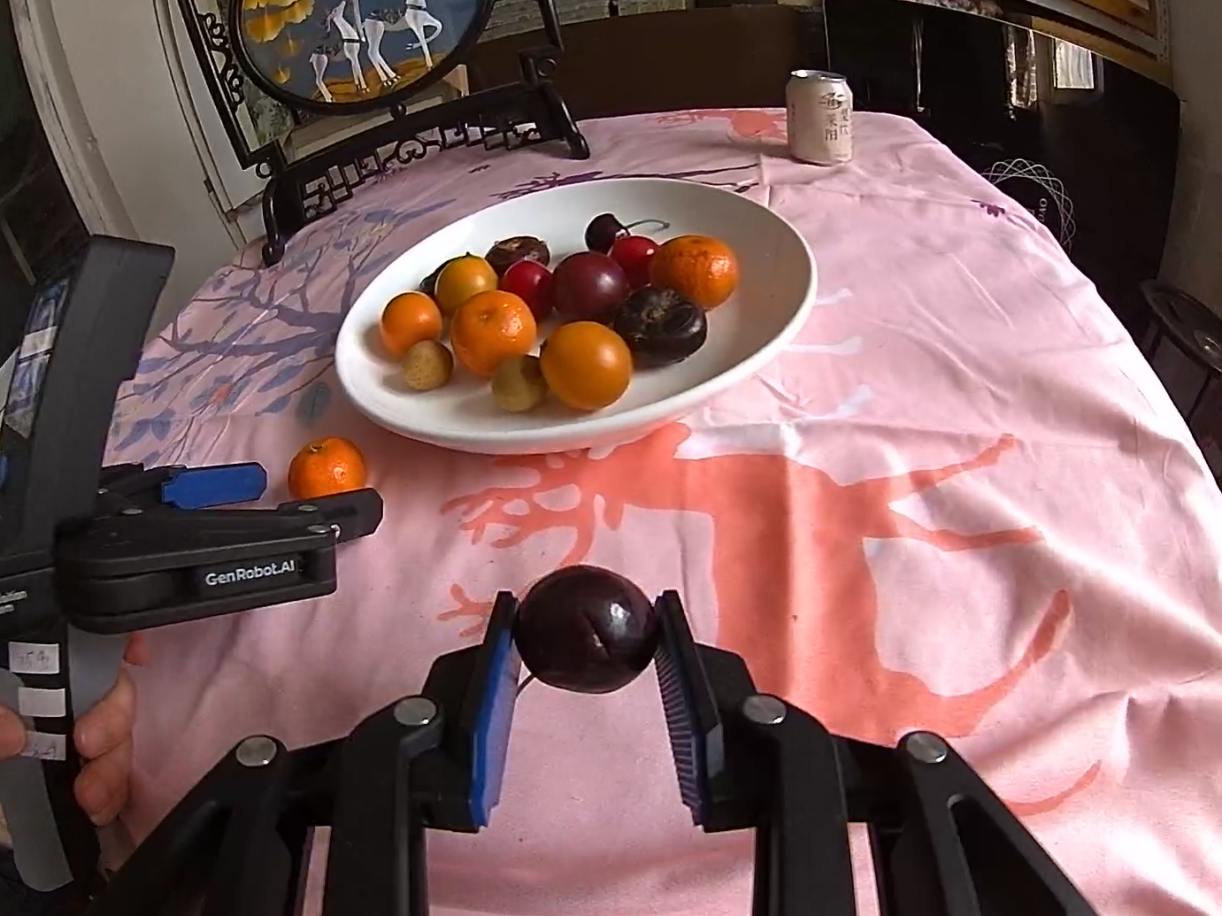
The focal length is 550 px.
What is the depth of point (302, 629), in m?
0.19
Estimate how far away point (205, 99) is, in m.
0.94
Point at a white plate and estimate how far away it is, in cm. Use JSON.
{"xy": [773, 298], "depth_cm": 24.4}
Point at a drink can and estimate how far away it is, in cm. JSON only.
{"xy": [818, 98], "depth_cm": 37.4}
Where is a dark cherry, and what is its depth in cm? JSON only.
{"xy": [587, 629], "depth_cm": 10.1}
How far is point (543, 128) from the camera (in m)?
0.56
